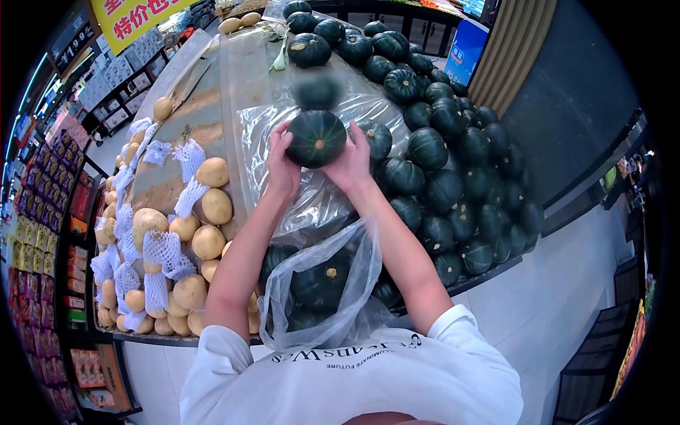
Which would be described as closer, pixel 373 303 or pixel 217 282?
pixel 217 282

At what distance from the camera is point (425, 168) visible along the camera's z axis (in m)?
0.400

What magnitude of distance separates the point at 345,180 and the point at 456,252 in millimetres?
333

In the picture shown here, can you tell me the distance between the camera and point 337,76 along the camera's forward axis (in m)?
0.421

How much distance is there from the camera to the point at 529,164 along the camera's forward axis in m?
0.448

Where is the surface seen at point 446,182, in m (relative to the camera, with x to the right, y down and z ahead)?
(0.233, -0.082, 0.381)

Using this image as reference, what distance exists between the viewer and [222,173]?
396mm

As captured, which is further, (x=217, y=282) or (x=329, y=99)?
(x=329, y=99)

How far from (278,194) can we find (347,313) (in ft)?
0.684

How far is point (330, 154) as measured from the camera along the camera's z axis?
1.140ft

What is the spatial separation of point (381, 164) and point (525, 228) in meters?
0.470

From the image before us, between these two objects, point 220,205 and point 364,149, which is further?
point 220,205

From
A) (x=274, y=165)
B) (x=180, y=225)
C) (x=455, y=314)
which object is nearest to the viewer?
(x=455, y=314)

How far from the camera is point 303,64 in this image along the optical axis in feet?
1.348

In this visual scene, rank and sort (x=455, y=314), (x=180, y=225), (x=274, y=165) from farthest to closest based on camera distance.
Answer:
(x=180, y=225) → (x=274, y=165) → (x=455, y=314)

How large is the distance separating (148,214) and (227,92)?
13.12 inches

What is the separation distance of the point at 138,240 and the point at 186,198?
0.152 metres

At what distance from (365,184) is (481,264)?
0.347m

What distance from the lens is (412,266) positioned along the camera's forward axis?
0.330 metres

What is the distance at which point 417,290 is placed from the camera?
0.321 metres

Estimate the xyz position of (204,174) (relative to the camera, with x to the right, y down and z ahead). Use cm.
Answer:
(-25.2, -10.0, 38.3)

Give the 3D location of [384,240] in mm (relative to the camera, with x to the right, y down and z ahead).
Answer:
(91, 27, 347)

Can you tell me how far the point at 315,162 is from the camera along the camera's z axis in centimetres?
35.1
